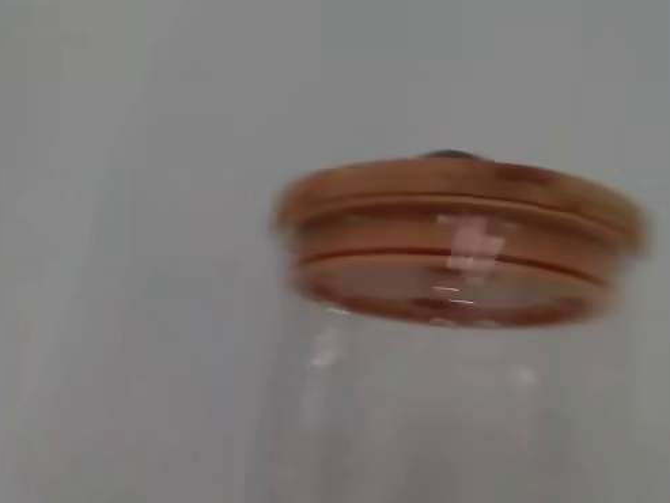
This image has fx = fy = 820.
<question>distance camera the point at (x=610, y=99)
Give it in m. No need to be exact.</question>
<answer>roughly 0.46 m</answer>
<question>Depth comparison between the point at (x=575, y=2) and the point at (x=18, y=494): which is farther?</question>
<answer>the point at (x=575, y=2)</answer>
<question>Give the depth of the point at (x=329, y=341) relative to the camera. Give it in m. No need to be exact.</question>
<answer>roughly 0.41 m</answer>
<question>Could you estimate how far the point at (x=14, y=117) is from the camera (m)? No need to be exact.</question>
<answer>roughly 0.46 m</answer>
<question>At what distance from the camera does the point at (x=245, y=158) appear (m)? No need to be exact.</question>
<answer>roughly 0.45 m</answer>
